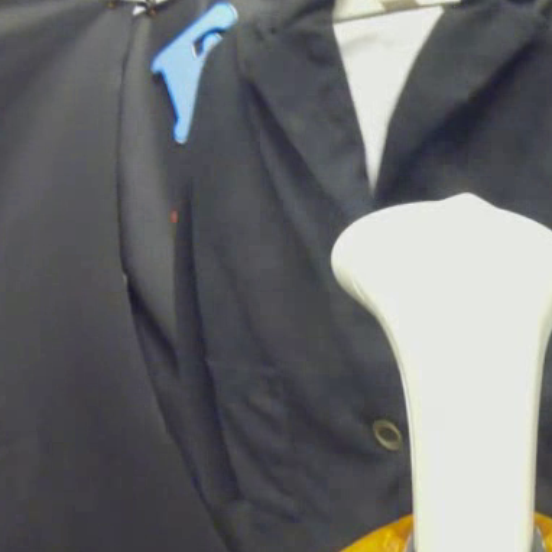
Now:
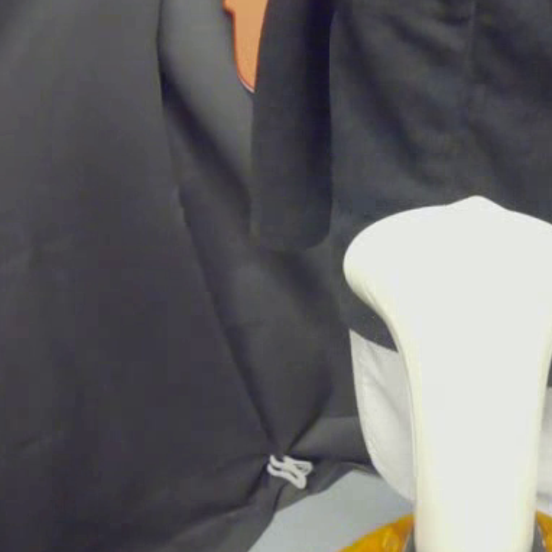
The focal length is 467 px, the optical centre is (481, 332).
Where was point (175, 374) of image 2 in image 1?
[163, 540]
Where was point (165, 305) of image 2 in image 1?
[150, 485]
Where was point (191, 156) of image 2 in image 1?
[159, 363]
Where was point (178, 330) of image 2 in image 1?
[163, 505]
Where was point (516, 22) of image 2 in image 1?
[292, 401]
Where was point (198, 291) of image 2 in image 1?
[177, 475]
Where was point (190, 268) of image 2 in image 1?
[168, 457]
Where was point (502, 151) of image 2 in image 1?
[302, 483]
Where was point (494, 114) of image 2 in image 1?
[293, 462]
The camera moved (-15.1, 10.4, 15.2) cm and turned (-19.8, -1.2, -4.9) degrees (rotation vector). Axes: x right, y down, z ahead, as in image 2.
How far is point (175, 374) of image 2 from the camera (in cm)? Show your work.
Match in image 1: (163, 540)
Lens distortion: too large to triangulate
Depth: about 87.2 cm
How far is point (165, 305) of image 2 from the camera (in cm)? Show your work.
Match in image 1: (150, 485)
Lens distortion: too large to triangulate
Depth: about 78.4 cm
